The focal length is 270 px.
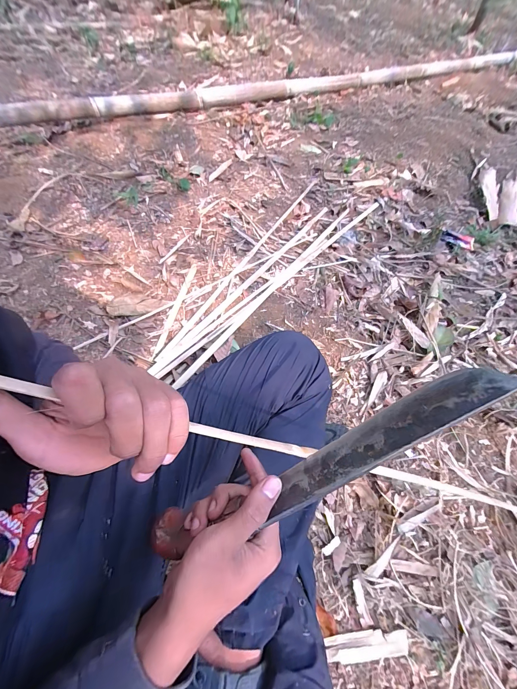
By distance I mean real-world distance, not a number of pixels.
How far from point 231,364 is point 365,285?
0.514 metres

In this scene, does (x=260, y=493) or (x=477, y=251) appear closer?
(x=260, y=493)

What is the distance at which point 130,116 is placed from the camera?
3.945ft

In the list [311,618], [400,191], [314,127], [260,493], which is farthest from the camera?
[314,127]

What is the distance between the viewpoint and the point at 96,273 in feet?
2.411

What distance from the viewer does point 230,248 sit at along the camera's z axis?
80.1 cm

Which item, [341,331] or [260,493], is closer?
[260,493]

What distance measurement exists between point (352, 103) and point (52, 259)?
152.8 centimetres

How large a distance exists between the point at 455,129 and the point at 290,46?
1234 mm

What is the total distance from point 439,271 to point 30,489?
1.000m

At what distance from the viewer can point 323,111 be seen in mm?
1268

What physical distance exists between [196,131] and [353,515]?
1.473 metres

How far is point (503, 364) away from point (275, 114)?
138.4cm

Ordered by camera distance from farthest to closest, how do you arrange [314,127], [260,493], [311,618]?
1. [314,127]
2. [311,618]
3. [260,493]

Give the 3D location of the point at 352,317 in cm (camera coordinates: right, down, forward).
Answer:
(24.4, -7.1, 70.4)

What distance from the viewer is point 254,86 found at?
1296mm

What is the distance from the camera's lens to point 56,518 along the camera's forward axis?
29.2 centimetres

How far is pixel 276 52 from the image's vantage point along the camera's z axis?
1638 millimetres

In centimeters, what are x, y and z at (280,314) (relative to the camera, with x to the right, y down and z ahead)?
(5.7, -7.5, 69.0)

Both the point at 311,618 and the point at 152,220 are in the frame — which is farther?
the point at 152,220

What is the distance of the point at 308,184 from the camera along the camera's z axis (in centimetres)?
100.6

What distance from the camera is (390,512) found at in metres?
0.493

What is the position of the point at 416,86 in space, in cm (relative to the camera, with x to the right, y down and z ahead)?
(84.5, -138.3, 146.1)
